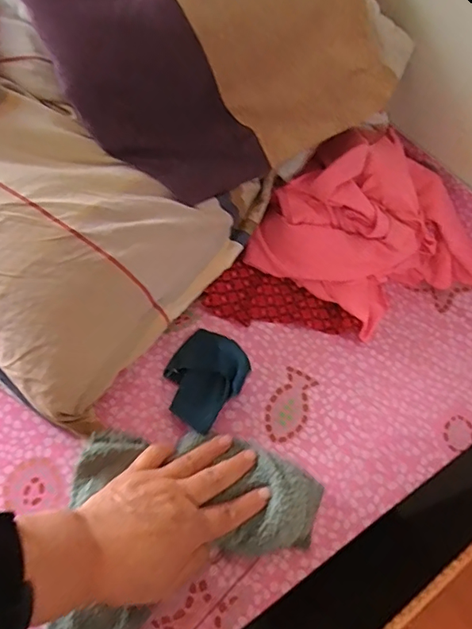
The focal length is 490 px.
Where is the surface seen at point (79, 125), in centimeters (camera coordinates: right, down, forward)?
(-15.2, -18.3, 45.5)

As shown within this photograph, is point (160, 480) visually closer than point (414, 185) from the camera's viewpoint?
Yes

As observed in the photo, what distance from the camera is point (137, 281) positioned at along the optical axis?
437 mm

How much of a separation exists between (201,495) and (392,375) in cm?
22.7

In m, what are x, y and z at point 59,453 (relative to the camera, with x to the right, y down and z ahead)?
(-0.150, 0.116, 0.420)

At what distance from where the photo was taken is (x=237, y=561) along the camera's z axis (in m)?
0.41

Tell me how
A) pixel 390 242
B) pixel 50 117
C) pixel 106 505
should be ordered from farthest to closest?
pixel 390 242
pixel 50 117
pixel 106 505

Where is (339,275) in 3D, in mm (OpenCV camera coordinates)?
(108, -42, 525)

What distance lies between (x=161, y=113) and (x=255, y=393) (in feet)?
0.90

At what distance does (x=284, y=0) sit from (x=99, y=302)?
12.77 inches

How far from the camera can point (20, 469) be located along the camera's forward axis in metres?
0.41

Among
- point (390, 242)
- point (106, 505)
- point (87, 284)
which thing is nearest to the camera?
point (106, 505)

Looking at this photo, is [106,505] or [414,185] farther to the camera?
[414,185]

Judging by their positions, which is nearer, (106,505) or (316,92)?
(106,505)

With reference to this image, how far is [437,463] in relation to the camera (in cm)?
46.9

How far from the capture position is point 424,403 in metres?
0.49

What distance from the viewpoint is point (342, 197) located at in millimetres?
505

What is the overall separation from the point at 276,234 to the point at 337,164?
9.6cm

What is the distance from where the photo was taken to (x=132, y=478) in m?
0.38

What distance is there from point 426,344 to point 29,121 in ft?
1.49

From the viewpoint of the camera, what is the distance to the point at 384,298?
1.794 feet

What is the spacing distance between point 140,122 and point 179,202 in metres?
0.08

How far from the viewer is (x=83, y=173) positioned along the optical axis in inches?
17.42
